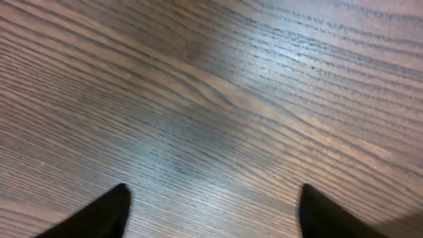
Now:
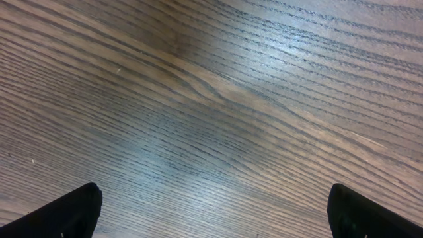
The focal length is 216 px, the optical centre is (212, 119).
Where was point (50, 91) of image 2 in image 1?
[61, 95]
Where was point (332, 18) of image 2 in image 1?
[341, 27]
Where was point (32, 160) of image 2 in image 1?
[42, 163]
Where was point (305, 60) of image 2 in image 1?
[313, 67]
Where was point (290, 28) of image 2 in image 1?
[299, 36]
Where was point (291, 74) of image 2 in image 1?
[299, 81]
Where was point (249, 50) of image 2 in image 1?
[258, 57]
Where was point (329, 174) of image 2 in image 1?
[336, 181]
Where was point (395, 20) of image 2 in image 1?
[404, 29]
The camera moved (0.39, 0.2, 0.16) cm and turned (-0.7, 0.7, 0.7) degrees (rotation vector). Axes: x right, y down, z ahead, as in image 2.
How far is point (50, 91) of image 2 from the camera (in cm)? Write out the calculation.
In image 1: (61, 95)
Lens distortion: small
Without the rotation = (61, 95) rotated by (0.7, -0.7, -0.7) degrees = (57, 94)
Shift in x = 57 - 50 = 7 px, too small to triangulate
Depth ~ 14.6 cm
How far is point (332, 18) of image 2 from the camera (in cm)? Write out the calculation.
In image 1: (341, 27)
Lens distortion: small
Without the rotation = (341, 27) rotated by (0.7, -0.7, -0.7) degrees = (337, 23)
Shift in x = 337 - 332 = 5 px, too small to triangulate
Depth ~ 13.1 cm
